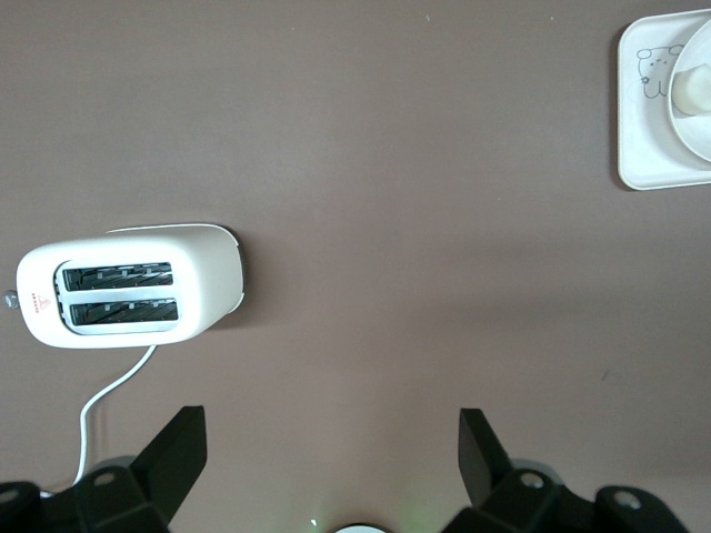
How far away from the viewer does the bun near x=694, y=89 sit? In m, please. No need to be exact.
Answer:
0.54 m.
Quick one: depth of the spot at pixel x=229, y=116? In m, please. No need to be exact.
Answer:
0.60 m.
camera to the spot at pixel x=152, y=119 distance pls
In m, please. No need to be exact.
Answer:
0.61 m.
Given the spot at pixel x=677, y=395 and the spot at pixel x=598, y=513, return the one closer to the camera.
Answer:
The spot at pixel x=598, y=513.
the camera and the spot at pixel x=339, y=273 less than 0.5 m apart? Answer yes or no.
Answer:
No.
